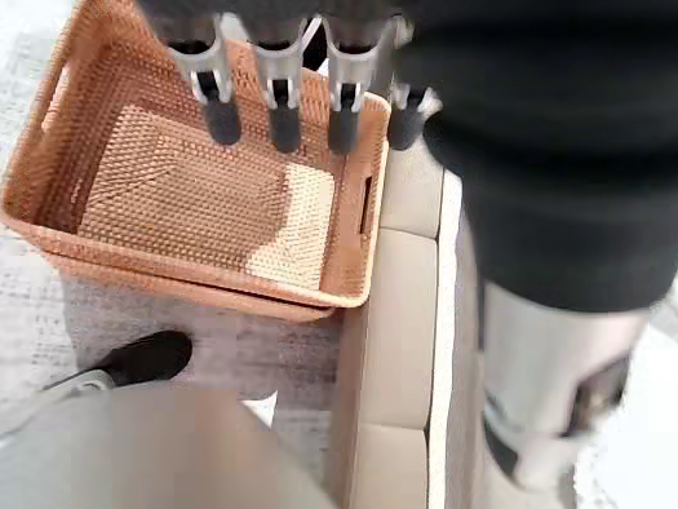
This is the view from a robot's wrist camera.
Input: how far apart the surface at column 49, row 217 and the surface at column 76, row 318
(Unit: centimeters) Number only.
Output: 16.3
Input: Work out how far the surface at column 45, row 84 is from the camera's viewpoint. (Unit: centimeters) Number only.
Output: 43.2
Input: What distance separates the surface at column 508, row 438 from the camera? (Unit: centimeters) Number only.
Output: 13.3
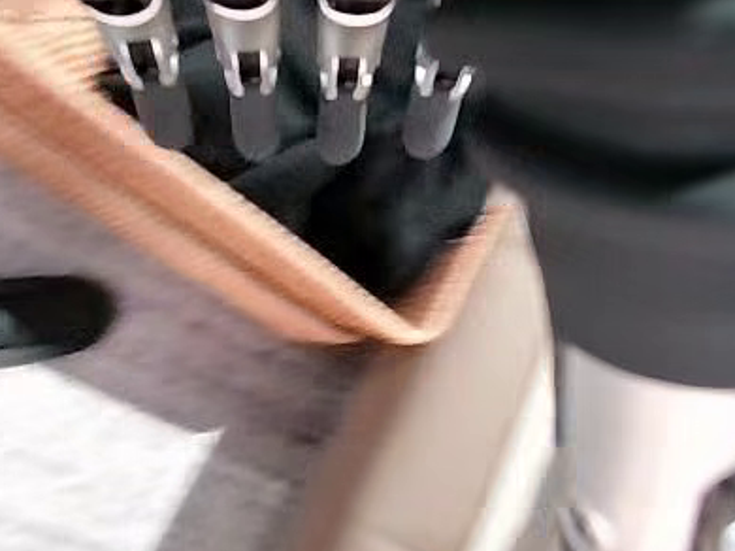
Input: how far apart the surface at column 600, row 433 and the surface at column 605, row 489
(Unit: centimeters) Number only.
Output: 3.1
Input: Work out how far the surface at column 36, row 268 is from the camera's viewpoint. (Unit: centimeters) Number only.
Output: 50.7
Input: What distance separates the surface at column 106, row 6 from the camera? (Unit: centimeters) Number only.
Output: 10.0
